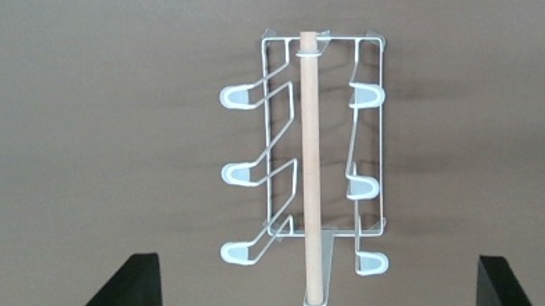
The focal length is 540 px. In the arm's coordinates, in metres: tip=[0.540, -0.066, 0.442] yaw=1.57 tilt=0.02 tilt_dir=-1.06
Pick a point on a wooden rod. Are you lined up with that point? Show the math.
Wooden rod: pixel (309, 38)
Spot straight below the gripper: (351, 102)
Offset right in the image ≈ -0.026 m
Offset up in the image ≈ 0.074 m
Image right, in the arm's axes = (cos(yaw), sin(yaw)) = (cos(1.57), sin(1.57)) = (0.001, 1.000)
Image up, in the arm's axes = (-sin(yaw), cos(yaw)) = (-1.000, 0.001)
Move = offset right · image right + offset up · image up = -0.026 · (0.001, 1.000) + 0.074 · (-1.000, 0.001) = (-0.074, -0.026) m
Target = tip + move = (0.540, -0.066) + (-0.074, -0.026) = (0.466, -0.092) m
Distance to move = √((-0.074)² + (-0.026)²) = 0.078 m
Lined up (within 0.02 m)? 0.078 ≥ 0.02, so no
